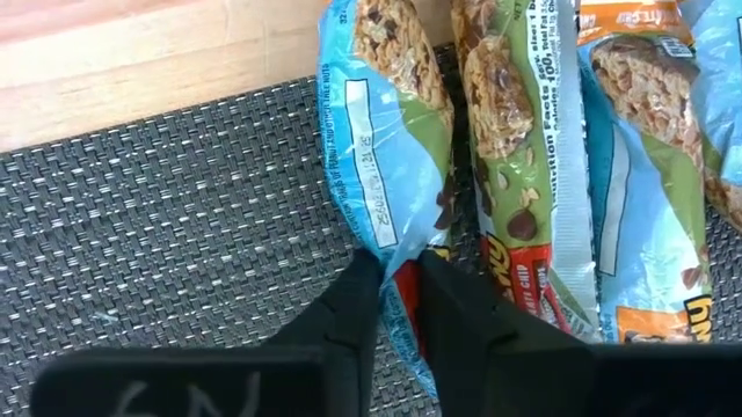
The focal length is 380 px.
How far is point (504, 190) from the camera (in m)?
0.090
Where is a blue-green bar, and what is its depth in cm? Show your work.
Position in the image: (388, 127)
Opposite edges: (334, 199), (443, 199)
Size in pixels = 443 - 334 = 109 px
True size ~ 2.8 cm
Distance = focal length * true size / size in pixels = 380 * 2.8 / 109 = 9.8 cm
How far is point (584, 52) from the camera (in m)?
0.098
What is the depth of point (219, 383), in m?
0.035
